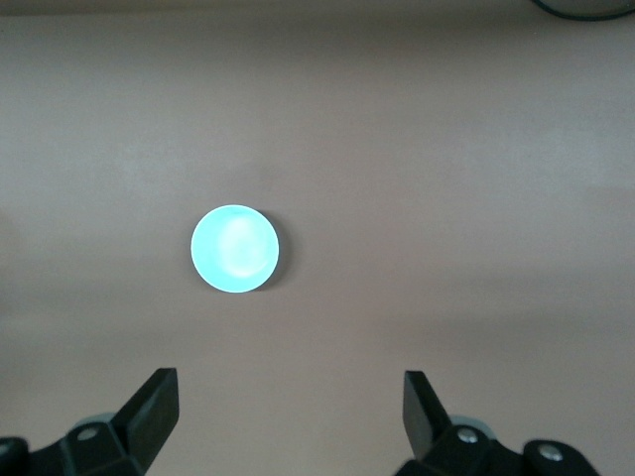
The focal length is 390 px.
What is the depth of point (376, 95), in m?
0.538
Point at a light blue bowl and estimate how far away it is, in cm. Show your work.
Location: (234, 240)
Opposite edges: (190, 248), (278, 248)
Span in the image = 278 - 190 = 88 px
Physical span: about 12.1 cm
Distance from the camera = focal length * physical span / span in the image = 390 * 12.1 / 88 = 53.6 cm
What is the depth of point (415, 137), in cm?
54.2
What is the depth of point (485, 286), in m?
0.556
